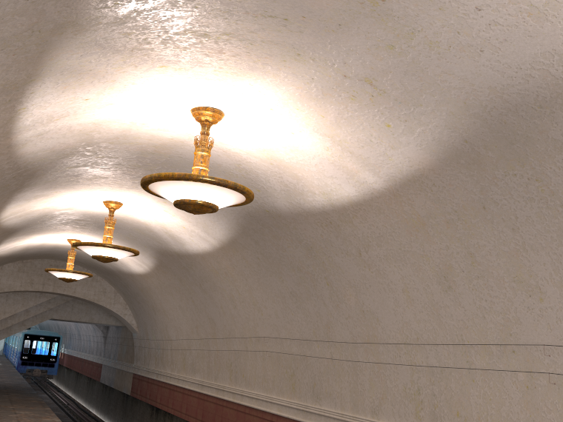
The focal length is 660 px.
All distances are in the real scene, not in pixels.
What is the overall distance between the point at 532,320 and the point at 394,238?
1680 millimetres

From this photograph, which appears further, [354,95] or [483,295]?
[483,295]

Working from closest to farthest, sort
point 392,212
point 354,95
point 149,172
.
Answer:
point 354,95 → point 392,212 → point 149,172

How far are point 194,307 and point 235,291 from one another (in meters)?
2.81

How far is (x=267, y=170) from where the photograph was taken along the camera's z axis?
7.22m

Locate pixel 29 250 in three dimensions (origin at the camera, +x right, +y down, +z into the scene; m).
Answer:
(-6.18, 0.98, 16.34)

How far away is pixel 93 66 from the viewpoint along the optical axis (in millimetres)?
4660

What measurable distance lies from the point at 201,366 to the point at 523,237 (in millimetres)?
10115

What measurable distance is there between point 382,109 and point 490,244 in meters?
1.51

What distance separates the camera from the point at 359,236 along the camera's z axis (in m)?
7.13

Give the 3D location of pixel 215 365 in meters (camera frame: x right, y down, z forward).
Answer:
(-1.33, 3.13, 13.24)

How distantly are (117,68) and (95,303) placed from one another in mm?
15565

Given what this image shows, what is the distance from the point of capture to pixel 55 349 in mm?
37327

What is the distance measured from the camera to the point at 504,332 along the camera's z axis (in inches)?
227

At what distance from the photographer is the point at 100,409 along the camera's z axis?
24.8m

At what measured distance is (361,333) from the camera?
8.02 m

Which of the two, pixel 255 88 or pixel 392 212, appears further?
pixel 392 212

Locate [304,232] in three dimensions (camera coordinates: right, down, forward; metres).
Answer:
(0.28, 0.26, 8.05)

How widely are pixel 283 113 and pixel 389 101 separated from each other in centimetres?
112

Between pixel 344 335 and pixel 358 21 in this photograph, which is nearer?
pixel 358 21

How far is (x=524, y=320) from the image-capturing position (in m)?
5.51

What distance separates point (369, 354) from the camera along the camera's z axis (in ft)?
26.0

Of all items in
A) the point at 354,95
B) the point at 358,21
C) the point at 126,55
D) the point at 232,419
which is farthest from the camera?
the point at 232,419
